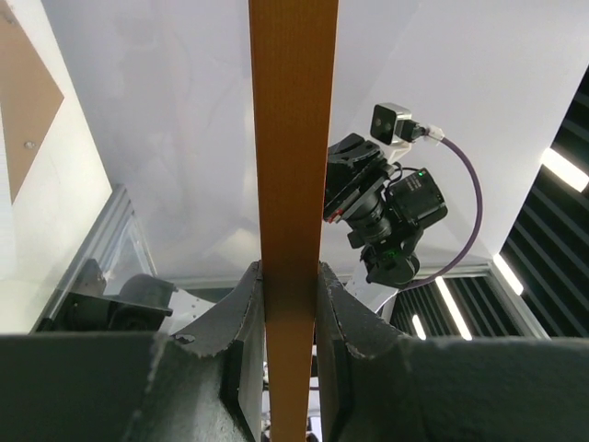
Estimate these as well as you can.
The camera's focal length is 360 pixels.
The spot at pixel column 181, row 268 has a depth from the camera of 93.5 centimetres.
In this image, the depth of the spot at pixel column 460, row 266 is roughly 99.0 centimetres.
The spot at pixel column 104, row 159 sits 72.2 centimetres from the camera.
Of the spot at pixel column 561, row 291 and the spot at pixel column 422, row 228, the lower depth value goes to the spot at pixel column 422, row 228.
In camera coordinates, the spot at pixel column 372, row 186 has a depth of 40.9 centimetres.
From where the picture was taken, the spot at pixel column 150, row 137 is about 71.2 centimetres away.
